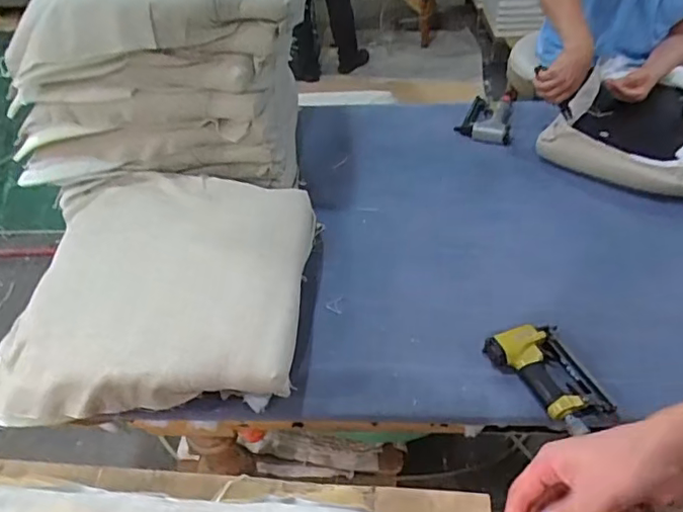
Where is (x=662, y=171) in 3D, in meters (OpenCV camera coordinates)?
(0.739, -0.195, 1.330)

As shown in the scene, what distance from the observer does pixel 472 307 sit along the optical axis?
1160mm

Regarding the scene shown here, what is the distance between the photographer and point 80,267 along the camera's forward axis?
3.467 ft

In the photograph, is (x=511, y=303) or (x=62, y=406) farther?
(x=511, y=303)

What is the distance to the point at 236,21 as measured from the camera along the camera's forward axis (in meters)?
1.12

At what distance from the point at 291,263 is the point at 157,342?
323 mm

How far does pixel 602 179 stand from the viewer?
1390 millimetres

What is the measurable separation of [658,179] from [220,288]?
1.03 meters

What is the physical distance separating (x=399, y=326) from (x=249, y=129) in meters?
0.54

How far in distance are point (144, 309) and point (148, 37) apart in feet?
1.76

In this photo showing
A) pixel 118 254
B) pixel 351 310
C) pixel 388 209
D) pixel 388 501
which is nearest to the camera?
pixel 388 501

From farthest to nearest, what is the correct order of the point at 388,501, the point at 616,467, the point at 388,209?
the point at 388,209
the point at 388,501
the point at 616,467

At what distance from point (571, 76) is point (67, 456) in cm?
193.4

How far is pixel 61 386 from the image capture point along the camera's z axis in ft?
3.00

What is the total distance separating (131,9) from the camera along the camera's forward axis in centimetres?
106.4

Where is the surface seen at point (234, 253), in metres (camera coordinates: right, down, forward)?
(-0.204, -0.005, 1.081)

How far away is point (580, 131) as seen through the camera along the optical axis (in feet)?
4.76

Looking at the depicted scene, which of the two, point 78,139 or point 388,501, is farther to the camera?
point 78,139

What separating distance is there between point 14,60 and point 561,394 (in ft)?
3.89

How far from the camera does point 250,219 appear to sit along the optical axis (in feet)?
3.77

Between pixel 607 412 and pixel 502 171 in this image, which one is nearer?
pixel 607 412

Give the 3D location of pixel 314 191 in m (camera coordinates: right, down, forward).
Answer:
(-0.070, -0.163, 1.450)

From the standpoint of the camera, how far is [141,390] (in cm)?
92.7
